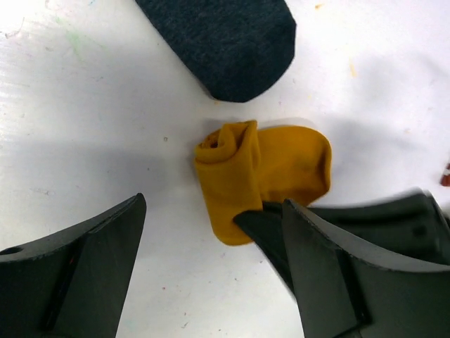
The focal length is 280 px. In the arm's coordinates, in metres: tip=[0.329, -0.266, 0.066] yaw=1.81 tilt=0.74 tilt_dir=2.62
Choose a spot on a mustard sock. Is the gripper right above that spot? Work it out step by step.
Mustard sock: at (247, 167)
Where the gripper would land: (173, 171)
Offset right in the picture ≈ 0.038 m
Offset up in the picture ≈ 0.007 m
Picture right, in the arm's axes = (cos(yaw), sin(yaw)) = (cos(1.81), sin(1.81)) = (-0.237, 0.972)
Picture up, in the arm's axes = (-sin(yaw), cos(yaw)) = (-0.972, -0.237)
Move = offset right × picture right + offset up × picture up = 0.038 × (-0.237, 0.972) + 0.007 × (-0.972, -0.237) = (-0.016, 0.035) m
Goal = tip + move = (0.329, -0.266) + (-0.016, 0.035) = (0.313, -0.231) m
Distance to move = √((-0.016)² + 0.035²) = 0.038 m
Lined up (within 0.02 m)? 0.038 ≥ 0.02, so no
